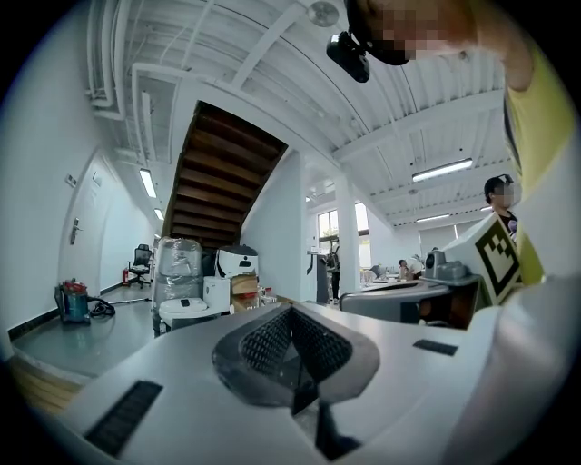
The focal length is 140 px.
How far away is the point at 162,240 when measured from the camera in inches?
49.26

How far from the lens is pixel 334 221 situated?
7.113m

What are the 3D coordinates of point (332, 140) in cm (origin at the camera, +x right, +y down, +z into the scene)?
(65.0, -140.6, 177.4)

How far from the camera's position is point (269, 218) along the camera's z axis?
2.025 metres

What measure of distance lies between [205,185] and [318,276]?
2.174 m

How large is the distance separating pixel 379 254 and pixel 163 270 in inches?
280.45

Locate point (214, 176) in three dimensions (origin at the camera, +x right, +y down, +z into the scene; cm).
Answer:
(-111.1, -85.5, 181.2)

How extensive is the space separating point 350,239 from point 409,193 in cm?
182.8

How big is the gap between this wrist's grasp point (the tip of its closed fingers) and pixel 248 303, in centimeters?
142.5

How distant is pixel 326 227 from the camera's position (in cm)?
699.0

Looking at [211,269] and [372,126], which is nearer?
[372,126]

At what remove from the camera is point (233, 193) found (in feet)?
6.954

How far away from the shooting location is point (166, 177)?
2.102 meters

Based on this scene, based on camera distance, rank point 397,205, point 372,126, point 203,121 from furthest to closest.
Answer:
point 397,205 → point 372,126 → point 203,121

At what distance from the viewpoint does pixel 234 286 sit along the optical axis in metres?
1.361

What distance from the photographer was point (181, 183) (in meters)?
1.639

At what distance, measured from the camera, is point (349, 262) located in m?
1.850

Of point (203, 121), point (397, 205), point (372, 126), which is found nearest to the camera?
point (203, 121)

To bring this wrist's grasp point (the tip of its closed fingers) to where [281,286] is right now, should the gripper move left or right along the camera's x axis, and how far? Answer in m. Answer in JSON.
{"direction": "left", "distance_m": 0.098}

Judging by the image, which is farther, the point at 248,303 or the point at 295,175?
the point at 295,175

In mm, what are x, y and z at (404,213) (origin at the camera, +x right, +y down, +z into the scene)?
(4010, -699, 3935)

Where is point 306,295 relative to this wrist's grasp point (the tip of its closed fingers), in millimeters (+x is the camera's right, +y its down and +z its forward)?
(178, 622, 1307)

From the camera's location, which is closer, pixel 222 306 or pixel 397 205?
pixel 222 306

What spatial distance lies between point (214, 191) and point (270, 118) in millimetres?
1372

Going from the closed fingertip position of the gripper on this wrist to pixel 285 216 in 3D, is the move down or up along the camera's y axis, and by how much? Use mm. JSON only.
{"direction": "up", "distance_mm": 275}

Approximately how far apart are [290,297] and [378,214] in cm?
375.8

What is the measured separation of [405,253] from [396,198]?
3.420 meters
